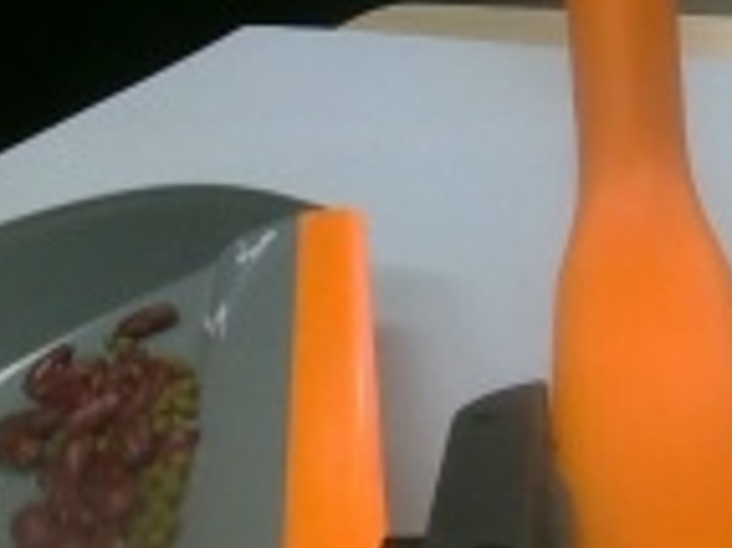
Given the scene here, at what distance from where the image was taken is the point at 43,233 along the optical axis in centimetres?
31.1

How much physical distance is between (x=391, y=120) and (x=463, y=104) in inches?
1.16

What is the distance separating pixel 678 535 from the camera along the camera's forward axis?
85mm

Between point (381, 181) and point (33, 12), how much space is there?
0.724m

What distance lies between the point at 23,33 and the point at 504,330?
0.838m

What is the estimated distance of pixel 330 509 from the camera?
19.8 cm

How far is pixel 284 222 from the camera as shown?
31.5cm

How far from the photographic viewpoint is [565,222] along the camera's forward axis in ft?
1.133

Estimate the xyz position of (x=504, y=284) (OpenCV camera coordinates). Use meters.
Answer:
(0.041, 0.003, 0.322)

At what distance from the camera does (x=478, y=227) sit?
357mm

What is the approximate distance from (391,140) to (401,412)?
0.183m

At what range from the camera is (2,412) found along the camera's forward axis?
0.293m

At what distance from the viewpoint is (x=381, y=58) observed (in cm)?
53.4

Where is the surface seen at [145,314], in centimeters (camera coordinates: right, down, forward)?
(-5.6, 1.2, 30.6)

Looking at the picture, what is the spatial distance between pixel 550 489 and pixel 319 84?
17.38 inches

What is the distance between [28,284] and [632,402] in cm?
23.5

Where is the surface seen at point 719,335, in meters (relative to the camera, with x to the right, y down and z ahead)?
(0.038, 0.006, 0.115)

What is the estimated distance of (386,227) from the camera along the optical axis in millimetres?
374
